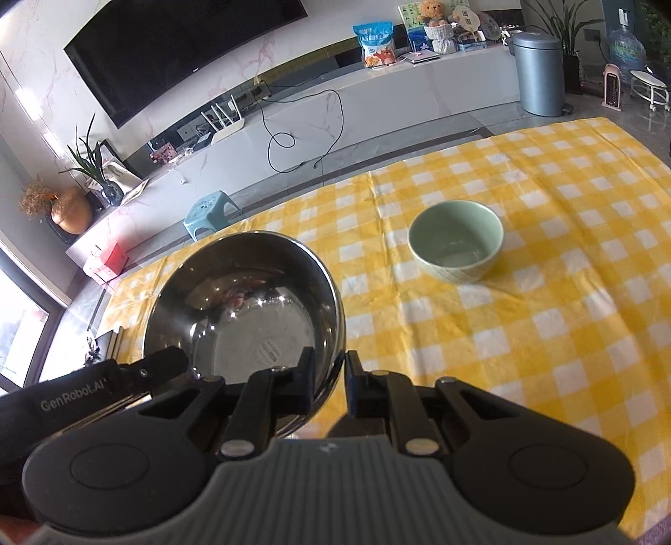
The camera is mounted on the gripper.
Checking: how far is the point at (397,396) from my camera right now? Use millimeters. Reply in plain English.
The point at (397,396) sits 80 mm from the camera.

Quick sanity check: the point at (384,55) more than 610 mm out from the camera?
yes

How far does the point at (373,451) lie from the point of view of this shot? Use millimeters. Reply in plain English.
Along the camera's viewing axis, the point at (373,451) is 55 mm out.

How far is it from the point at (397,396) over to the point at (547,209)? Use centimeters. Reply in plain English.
Measured point to point, the point at (397,396) and the point at (547,209) are 36.1 cm apart.

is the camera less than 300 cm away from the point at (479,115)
yes

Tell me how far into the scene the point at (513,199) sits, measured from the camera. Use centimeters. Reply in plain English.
The distance from the camera to the point at (513,199) is 34.4 cm.

